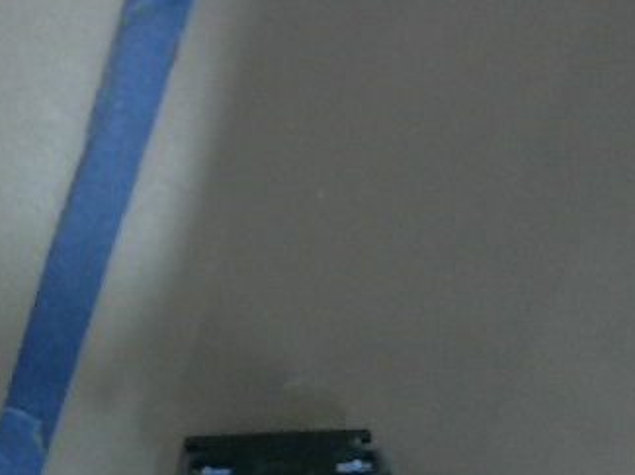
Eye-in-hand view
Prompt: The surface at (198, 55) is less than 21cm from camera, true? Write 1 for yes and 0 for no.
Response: 1

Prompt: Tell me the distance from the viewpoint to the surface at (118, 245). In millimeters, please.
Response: 147mm.

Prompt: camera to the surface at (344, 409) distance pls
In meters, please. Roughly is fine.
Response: 0.16m.

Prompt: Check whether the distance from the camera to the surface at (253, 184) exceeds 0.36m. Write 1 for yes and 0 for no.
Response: 0

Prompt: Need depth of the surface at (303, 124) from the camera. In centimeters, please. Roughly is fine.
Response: 15cm.

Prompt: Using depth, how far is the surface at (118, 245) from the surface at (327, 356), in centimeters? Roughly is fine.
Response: 4cm.

